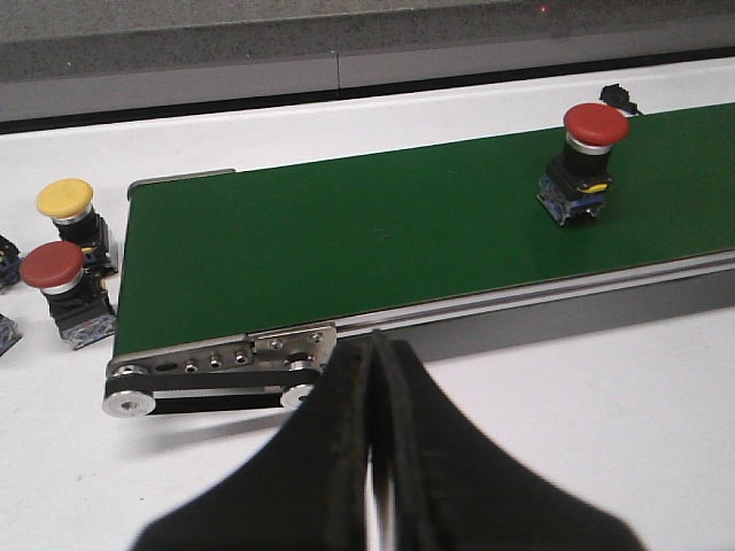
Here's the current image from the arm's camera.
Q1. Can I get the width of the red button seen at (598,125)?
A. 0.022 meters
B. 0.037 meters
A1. B

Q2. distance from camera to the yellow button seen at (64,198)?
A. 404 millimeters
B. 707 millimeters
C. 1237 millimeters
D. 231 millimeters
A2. A

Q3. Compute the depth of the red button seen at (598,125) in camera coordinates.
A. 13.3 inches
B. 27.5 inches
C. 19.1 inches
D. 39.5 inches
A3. A

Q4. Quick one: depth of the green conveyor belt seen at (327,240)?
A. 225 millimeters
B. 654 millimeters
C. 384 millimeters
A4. C

